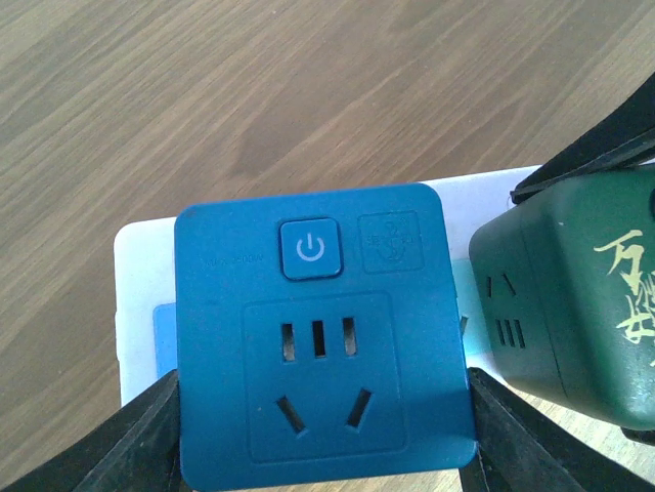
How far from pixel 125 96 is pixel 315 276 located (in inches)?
6.54

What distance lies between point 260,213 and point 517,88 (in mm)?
169

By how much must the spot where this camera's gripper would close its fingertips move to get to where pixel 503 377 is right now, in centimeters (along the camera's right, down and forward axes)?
(5.7, 0.8, 3.6)

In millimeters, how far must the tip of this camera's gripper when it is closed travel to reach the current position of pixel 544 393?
60

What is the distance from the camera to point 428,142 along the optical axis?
18.9 centimetres

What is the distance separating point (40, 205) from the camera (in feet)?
0.595

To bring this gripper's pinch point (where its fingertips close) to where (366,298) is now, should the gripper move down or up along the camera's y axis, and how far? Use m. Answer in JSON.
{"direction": "up", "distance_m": 0.024}

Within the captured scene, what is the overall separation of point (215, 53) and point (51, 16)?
0.287ft

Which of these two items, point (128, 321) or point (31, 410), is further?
point (31, 410)

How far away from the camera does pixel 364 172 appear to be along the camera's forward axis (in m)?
0.186

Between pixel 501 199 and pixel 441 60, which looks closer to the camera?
pixel 501 199

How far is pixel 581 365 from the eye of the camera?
3.46 inches

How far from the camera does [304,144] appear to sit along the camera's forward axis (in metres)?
0.189

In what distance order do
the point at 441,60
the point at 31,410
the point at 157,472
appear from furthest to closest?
the point at 441,60 > the point at 31,410 > the point at 157,472

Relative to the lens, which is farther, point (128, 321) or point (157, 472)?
point (128, 321)

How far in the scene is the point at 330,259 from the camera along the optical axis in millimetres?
84

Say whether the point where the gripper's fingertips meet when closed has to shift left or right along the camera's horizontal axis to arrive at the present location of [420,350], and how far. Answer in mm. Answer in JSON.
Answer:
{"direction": "right", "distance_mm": 18}

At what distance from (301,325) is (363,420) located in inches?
0.88

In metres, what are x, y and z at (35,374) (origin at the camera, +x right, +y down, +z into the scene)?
(-0.121, 0.052, 0.165)

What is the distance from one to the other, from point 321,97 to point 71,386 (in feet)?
0.554

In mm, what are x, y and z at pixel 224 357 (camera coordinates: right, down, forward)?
(-21, 22, 81)

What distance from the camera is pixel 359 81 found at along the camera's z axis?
0.196 meters

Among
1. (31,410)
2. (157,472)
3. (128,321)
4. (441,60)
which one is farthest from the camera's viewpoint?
(441,60)

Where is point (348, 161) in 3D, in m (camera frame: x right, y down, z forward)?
(0.010, -0.041, 0.187)

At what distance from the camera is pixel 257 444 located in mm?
78

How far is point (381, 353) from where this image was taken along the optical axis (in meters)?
0.081

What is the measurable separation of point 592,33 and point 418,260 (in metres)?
0.201
